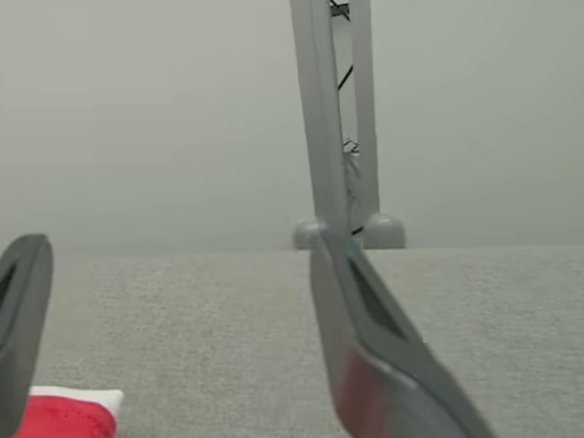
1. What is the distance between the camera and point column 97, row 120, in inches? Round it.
26in
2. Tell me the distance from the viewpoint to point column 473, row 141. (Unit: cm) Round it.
65cm
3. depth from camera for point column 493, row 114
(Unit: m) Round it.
0.63m
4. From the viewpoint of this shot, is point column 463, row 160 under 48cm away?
no
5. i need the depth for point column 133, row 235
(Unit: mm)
725mm
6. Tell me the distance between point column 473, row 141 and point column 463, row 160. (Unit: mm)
21mm
